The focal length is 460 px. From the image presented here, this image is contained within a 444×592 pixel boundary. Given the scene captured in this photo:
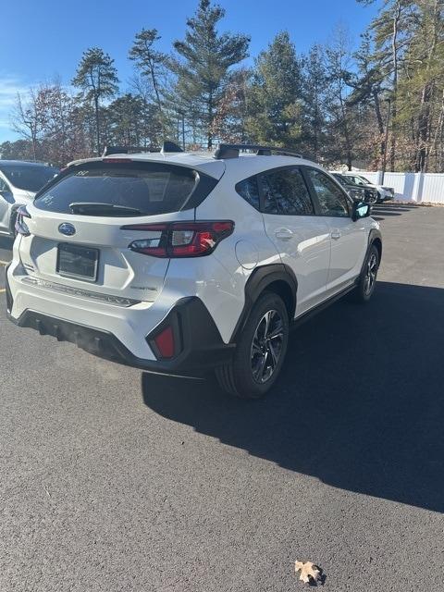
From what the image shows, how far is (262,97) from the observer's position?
31953mm

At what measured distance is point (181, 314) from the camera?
2.71m

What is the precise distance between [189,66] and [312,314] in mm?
34934

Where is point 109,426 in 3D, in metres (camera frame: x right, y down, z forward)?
(-0.76, 0.88, 3.14)

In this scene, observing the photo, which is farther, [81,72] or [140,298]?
[81,72]

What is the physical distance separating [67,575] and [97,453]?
877mm

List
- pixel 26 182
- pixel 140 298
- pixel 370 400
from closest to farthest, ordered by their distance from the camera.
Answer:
pixel 140 298
pixel 370 400
pixel 26 182

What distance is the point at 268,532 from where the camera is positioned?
7.49ft

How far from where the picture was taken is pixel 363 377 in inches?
155

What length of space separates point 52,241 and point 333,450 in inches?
91.8

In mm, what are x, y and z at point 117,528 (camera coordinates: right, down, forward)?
(-511, 1143, 2281)

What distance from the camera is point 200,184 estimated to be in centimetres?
294

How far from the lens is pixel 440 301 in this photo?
6.23 m

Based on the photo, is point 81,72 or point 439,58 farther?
point 81,72

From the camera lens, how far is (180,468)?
2744mm

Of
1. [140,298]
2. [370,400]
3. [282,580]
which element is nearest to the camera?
[282,580]

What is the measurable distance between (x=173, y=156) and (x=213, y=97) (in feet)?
113

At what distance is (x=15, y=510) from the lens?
7.82 ft

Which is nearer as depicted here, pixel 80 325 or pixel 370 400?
pixel 80 325

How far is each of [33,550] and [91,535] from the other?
0.26m

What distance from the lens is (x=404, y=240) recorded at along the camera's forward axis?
12.1 meters

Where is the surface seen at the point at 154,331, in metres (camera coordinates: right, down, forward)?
(-0.40, 0.21, 2.75)

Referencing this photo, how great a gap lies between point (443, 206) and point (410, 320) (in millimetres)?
26065
